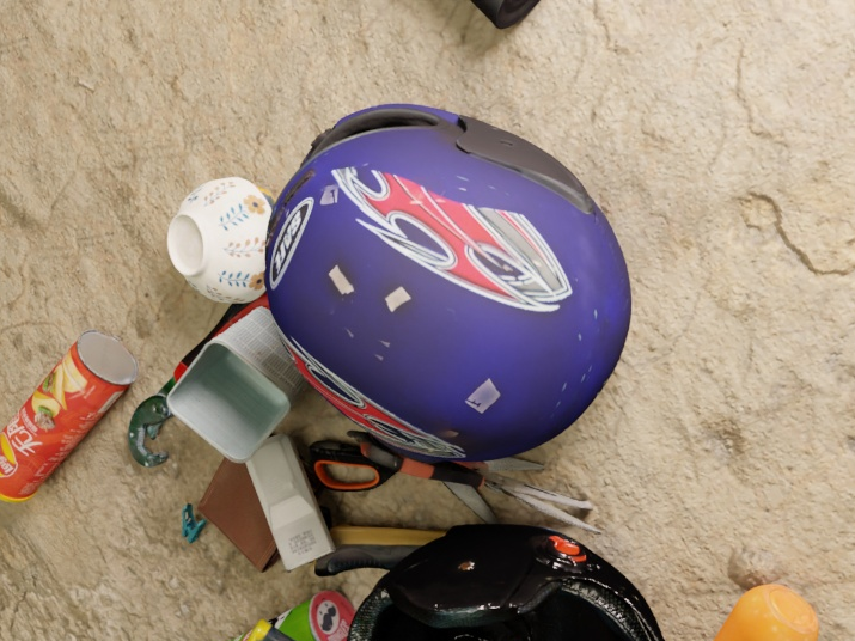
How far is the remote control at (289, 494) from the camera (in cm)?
101.1
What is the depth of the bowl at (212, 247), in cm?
98.2
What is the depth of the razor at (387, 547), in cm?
102.1
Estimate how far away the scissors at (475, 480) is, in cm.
90.3
